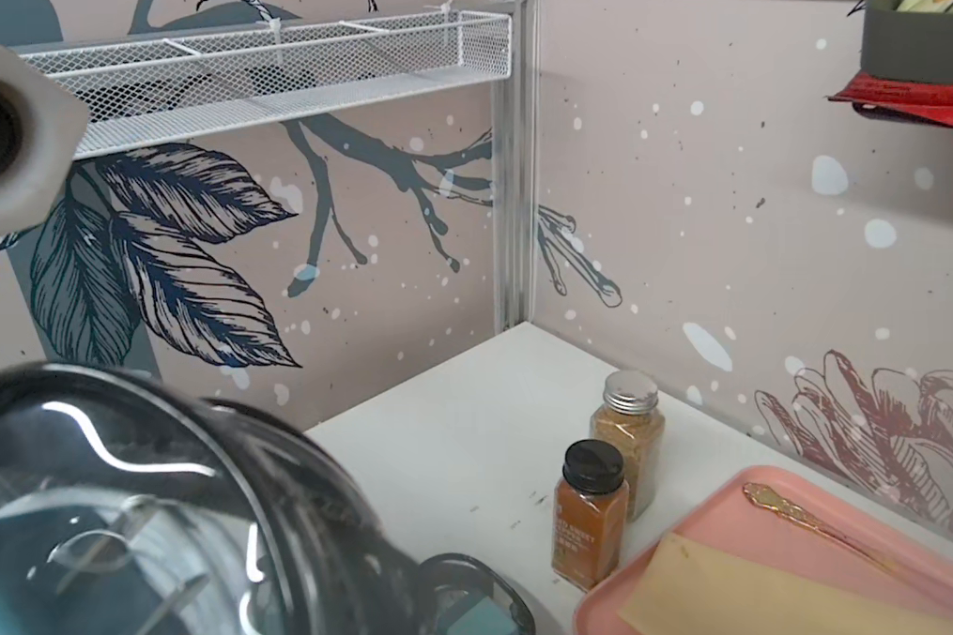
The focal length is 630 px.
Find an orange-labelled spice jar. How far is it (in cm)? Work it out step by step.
Position in the image: (589, 494)
Edges: (585, 589), (595, 439)
Apparent size = √((595 − 585)² + (589 − 439)²) = 150 px
Real size ≈ 11.0 cm
Depth = focal length × real size / apparent size = 630 × 11.0 / 150 = 46.2 cm
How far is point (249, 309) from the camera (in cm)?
65.8
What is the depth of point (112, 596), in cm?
8.1
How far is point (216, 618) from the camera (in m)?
0.081
